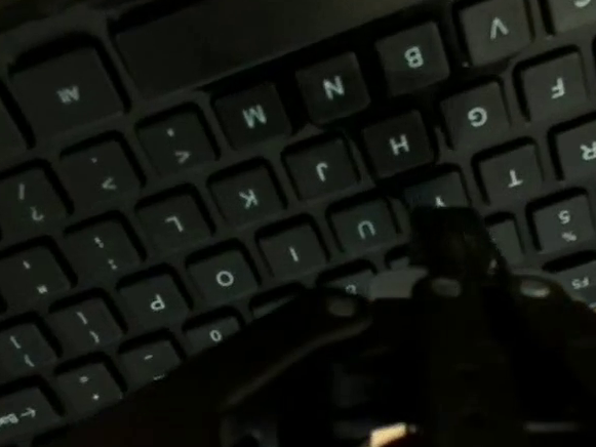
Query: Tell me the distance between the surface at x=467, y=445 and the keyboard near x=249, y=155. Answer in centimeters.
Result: The distance is about 10.7 centimetres.
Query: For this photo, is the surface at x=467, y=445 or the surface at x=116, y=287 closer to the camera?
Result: The closer one is the surface at x=467, y=445.
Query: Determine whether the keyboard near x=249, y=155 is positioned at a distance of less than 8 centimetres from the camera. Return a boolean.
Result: false
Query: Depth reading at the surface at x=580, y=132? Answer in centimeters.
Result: 17.8 centimetres, roughly.
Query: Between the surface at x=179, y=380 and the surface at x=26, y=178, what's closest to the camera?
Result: The surface at x=179, y=380 sits closer.
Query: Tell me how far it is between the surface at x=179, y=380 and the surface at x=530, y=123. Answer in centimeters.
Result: They're about 11.4 centimetres apart.
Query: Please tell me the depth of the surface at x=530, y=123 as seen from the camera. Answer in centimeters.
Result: It's roughly 17.9 centimetres from the lens.
